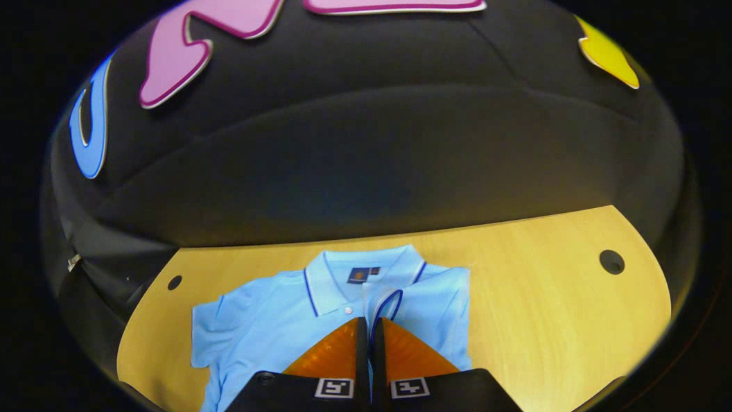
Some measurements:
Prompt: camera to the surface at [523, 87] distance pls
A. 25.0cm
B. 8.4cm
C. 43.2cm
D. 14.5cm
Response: D. 14.5cm

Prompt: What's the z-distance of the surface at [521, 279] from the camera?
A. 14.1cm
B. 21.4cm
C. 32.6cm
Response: B. 21.4cm

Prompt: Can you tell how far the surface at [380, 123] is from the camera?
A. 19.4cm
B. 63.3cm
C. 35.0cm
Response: A. 19.4cm

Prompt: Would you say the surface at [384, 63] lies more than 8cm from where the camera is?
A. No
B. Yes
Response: B. Yes

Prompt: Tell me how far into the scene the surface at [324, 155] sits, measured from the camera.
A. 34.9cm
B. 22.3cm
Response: B. 22.3cm

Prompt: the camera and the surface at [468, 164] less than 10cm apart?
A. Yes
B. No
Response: B. No

